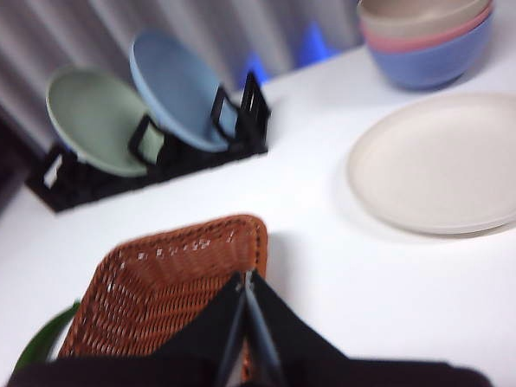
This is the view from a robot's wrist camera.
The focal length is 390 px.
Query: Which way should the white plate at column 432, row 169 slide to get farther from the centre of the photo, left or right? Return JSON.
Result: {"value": "right"}
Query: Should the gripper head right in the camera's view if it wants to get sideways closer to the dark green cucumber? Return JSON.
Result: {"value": "no"}
